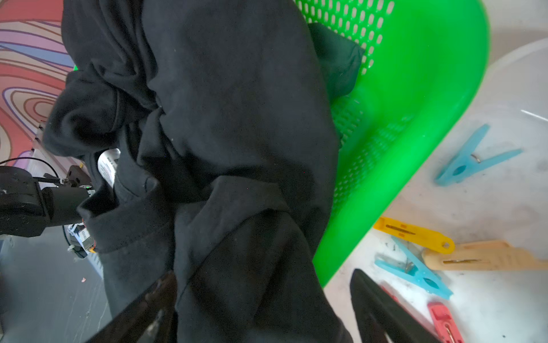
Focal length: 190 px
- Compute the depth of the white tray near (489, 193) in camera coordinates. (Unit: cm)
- 16.8 cm.
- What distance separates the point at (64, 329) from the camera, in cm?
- 37.4 cm.
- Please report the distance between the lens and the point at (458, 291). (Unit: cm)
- 16.8 cm.
